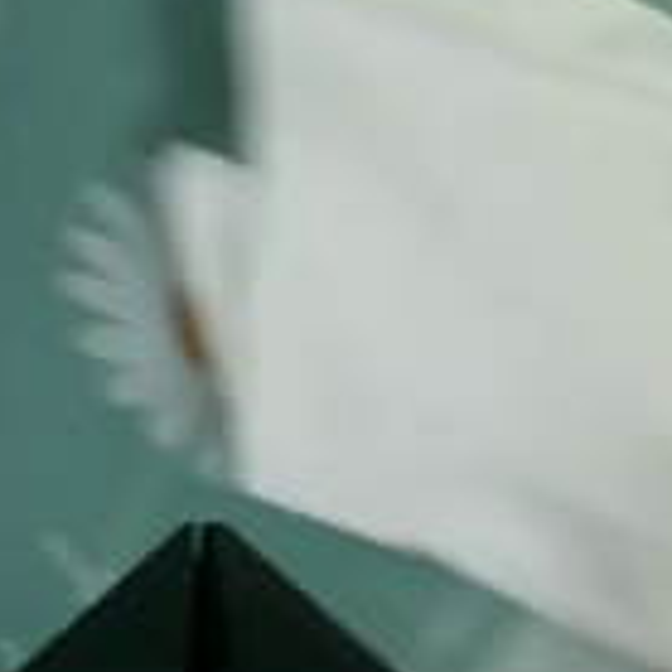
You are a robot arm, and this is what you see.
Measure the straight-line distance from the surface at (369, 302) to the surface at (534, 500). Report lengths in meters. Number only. 0.09
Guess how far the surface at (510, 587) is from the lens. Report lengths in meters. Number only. 0.43
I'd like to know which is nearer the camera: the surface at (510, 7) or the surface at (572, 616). surface at (510, 7)
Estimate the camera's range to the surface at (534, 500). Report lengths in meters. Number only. 0.41
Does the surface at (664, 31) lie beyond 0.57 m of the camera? no
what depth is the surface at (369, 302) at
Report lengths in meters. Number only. 0.40
